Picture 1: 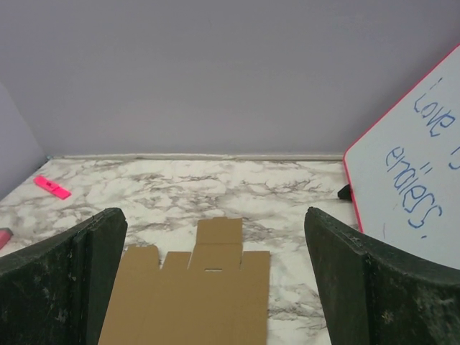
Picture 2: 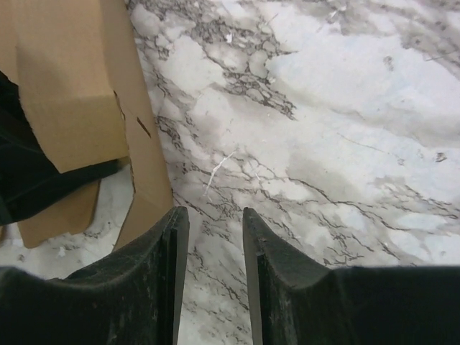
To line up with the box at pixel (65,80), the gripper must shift left.
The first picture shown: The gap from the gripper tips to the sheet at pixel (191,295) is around 15 inches.
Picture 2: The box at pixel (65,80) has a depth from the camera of 6 inches.
